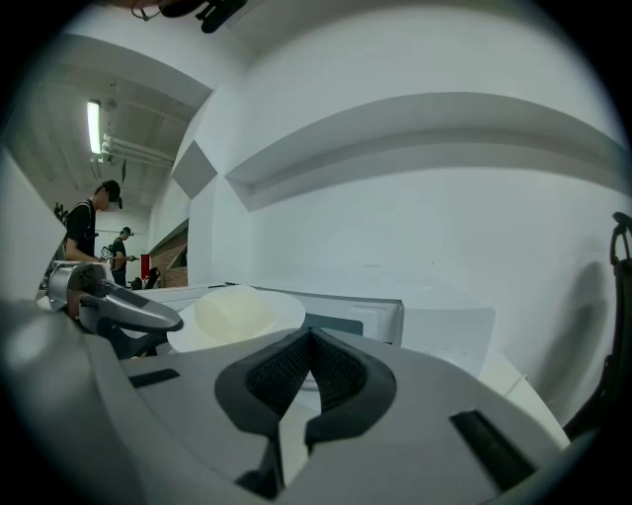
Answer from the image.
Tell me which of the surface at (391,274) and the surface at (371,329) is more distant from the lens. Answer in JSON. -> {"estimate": "surface at (391,274)"}
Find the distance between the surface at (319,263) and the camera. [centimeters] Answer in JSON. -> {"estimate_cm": 51.8}
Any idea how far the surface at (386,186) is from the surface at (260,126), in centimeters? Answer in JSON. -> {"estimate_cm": 55.5}
